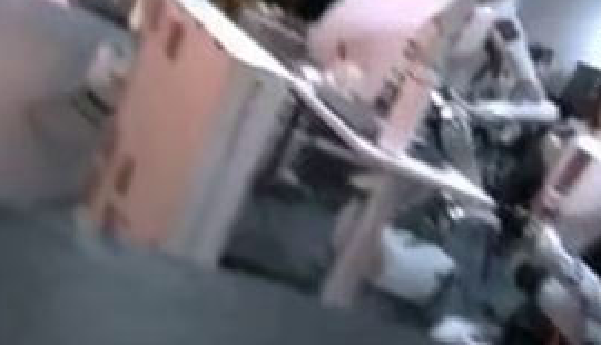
Tell which is farther away: the spot at pixel x=524, y=121 or the spot at pixel x=45, y=79.
the spot at pixel x=45, y=79
How far does the camera sit from the spot at pixel x=303, y=272?
approximately 9.7 feet
Determine whether the spot at pixel x=521, y=41 is located at a distance greater than 20 feet from the camera. Return a boolean.
false
distance from the spot at pixel x=475, y=103 to the spot at pixel x=524, y=121?
approximately 0.7 feet
If I'm looking through this camera, how far away is the spot at pixel x=457, y=290?
approximately 11.9 feet
